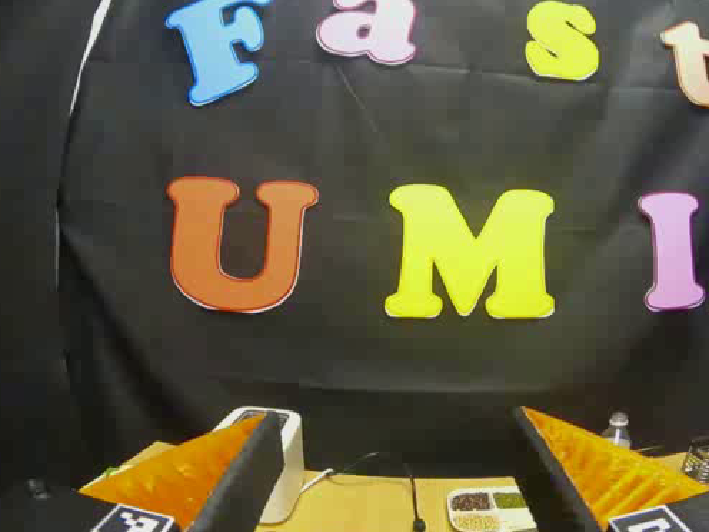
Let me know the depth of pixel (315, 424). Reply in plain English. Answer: Its depth is about 86.5 centimetres.
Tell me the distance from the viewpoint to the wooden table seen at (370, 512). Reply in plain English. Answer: About 64.7 centimetres.
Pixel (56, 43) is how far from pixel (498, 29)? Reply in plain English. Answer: Close to 105.5 centimetres.
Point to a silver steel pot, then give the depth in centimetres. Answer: There isn't a silver steel pot in this view.
